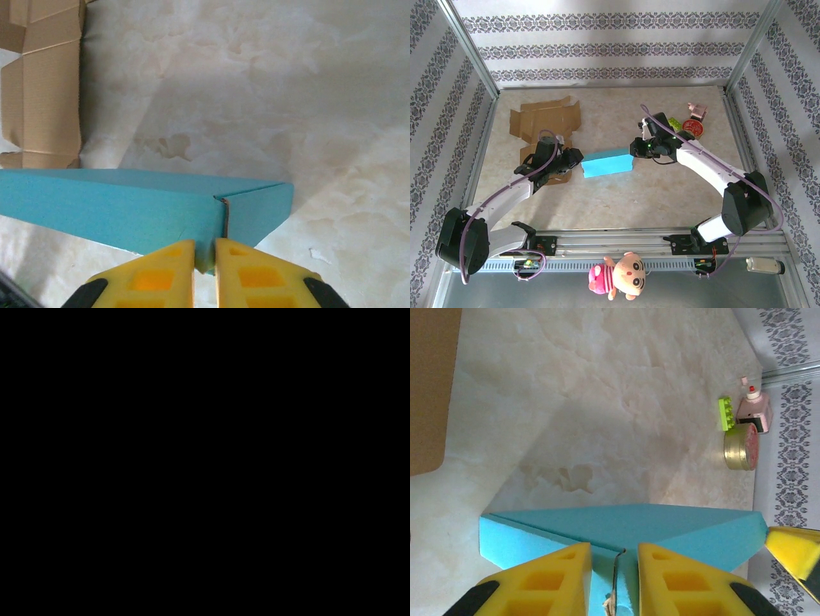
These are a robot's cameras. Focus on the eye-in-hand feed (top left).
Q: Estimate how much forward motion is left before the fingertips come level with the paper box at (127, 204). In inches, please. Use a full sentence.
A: Counting only the direction the gripper points, the paper box at (127, 204) is ahead of the jaw tips by 1.0 inches.
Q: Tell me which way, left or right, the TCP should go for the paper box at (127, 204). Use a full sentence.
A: To grasp the paper box at (127, 204), the jaws have to slide left.
